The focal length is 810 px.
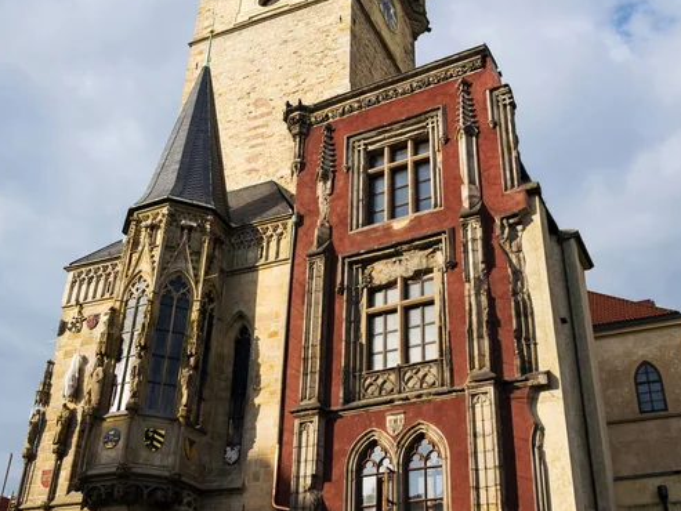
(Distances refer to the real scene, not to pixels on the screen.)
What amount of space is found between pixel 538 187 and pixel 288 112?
6583 mm

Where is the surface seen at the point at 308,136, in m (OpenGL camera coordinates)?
(-0.73, 2.74, -18.67)

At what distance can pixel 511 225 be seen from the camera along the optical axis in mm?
14892

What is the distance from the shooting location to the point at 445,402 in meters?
13.8

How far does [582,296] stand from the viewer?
51.3 ft

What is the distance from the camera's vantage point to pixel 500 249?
48.3 feet

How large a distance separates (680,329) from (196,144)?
531 inches

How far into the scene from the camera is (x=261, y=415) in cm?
1582

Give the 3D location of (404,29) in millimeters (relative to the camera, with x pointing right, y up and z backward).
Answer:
(2424, 8609, -30962)

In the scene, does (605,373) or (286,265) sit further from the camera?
(605,373)

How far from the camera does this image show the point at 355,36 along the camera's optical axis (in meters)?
24.6

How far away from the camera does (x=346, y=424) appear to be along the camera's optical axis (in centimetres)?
1458

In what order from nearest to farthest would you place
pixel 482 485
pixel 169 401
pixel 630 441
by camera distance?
pixel 482 485 → pixel 169 401 → pixel 630 441

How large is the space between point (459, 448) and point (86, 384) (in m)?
8.34

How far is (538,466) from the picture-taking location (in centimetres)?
1252

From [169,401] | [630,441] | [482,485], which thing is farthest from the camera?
[630,441]

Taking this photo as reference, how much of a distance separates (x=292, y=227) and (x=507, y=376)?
622 cm

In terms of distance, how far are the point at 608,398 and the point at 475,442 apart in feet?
32.6

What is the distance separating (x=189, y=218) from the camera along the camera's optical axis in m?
17.5

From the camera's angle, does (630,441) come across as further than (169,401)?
Yes

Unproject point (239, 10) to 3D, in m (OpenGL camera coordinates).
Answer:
(-3.37, 8.19, -27.22)

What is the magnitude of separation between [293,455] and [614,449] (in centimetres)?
1034
